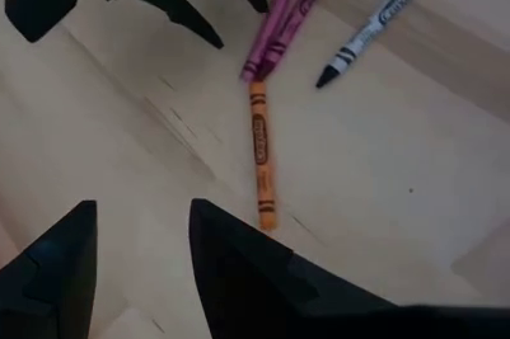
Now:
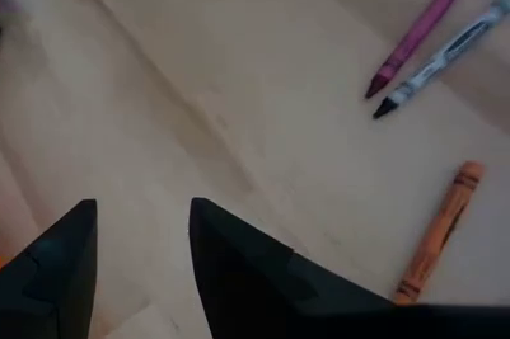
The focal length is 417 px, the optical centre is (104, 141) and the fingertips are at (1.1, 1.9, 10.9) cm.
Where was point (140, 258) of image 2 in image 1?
[119, 264]
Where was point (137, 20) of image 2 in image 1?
[83, 23]
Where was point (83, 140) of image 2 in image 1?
[50, 154]
